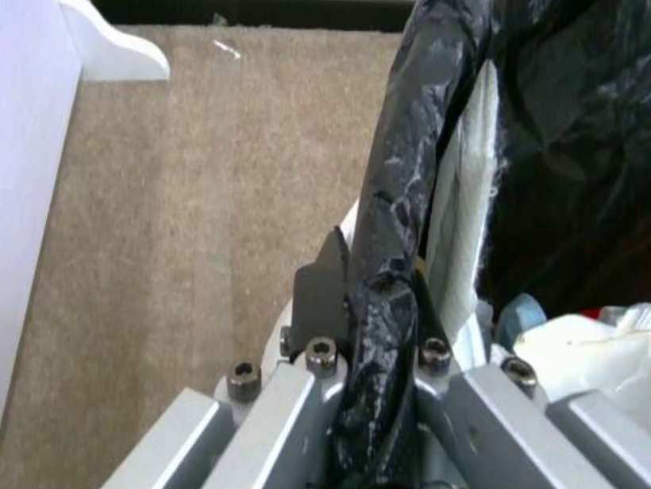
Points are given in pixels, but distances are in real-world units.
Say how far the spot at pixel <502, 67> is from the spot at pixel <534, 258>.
3.7 inches
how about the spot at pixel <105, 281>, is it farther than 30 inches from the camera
No
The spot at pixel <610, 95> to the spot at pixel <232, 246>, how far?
17.9 inches
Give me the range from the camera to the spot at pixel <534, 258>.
8.2 inches
